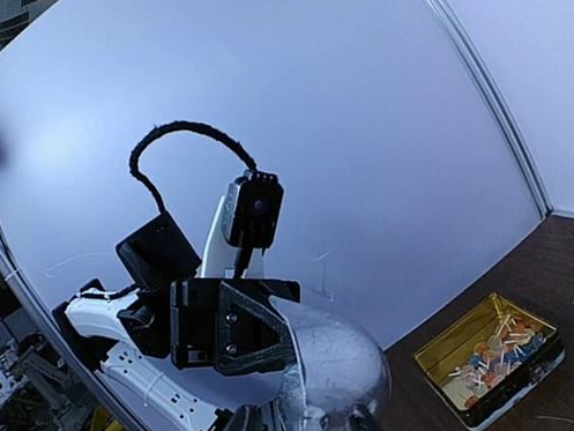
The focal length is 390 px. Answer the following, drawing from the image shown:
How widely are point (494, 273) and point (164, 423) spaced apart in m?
0.744

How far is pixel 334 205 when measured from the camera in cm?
71.8

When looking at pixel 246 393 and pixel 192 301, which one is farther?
pixel 246 393

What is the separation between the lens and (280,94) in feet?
2.230

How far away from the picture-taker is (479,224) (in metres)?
0.757

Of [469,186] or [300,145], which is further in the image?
[469,186]

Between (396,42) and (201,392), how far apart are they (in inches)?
31.52

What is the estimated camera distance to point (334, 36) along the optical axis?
0.675 metres

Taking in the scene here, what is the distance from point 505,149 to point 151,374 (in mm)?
801

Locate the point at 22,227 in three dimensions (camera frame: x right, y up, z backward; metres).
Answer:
(-0.526, -0.024, -0.658)

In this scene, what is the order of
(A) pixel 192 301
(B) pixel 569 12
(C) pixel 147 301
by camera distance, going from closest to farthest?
(A) pixel 192 301 → (C) pixel 147 301 → (B) pixel 569 12

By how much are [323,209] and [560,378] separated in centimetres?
48.7

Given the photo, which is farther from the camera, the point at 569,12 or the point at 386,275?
the point at 386,275

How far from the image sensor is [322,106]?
2.268ft

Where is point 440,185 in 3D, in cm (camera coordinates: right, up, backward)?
(30.4, 5.9, -73.6)

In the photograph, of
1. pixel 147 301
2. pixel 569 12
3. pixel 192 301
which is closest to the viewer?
pixel 192 301

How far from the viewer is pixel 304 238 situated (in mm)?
720

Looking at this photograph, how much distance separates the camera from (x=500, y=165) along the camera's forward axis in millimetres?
747

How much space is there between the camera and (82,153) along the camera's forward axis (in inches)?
25.80

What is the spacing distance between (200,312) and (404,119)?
58.9 cm

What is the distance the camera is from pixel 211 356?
26.5 cm

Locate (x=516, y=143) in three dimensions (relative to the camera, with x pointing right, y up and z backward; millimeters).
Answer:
(490, 152, -729)

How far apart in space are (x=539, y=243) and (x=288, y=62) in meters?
0.594
